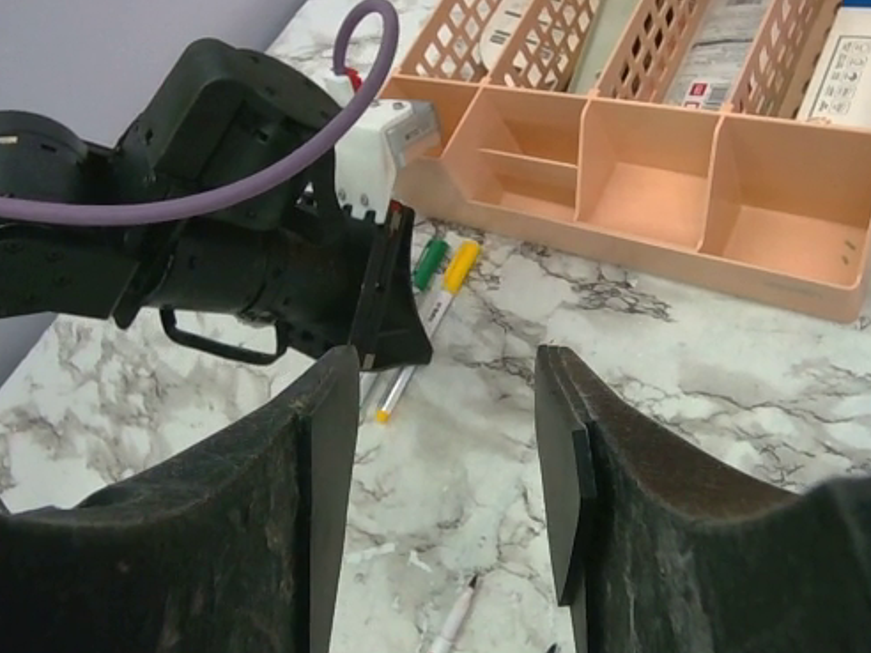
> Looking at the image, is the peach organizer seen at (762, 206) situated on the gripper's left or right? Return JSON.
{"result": "right"}
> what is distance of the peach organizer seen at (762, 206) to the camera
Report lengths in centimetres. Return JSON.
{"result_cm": 42.4}
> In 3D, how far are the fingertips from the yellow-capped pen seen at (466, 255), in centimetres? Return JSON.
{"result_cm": 34.5}
